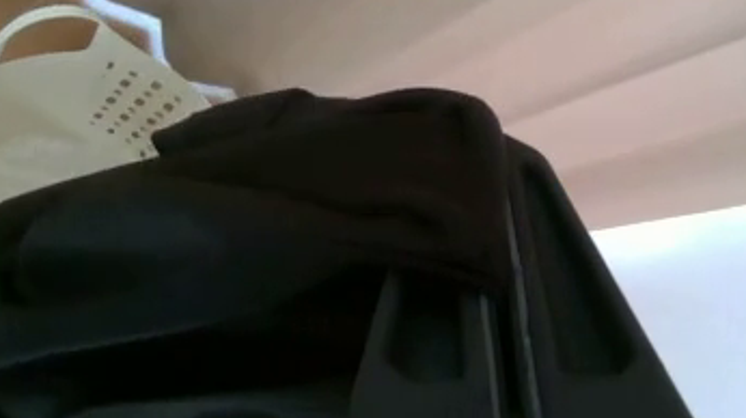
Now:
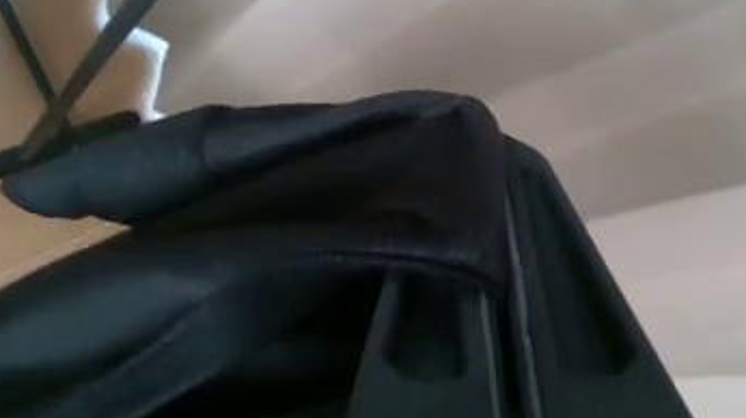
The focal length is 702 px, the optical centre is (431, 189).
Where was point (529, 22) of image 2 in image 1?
out of view
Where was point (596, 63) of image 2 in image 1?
out of view
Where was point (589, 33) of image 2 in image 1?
out of view
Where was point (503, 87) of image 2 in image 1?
out of view
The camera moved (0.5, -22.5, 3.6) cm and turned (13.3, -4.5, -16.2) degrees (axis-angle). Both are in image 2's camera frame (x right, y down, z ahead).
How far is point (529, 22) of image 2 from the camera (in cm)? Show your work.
Match in image 1: out of view, so can't triangulate
Depth by eye ~ 69.1 cm
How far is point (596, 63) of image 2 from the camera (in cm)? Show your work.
Match in image 1: out of view, so can't triangulate
Depth by eye ~ 64.8 cm
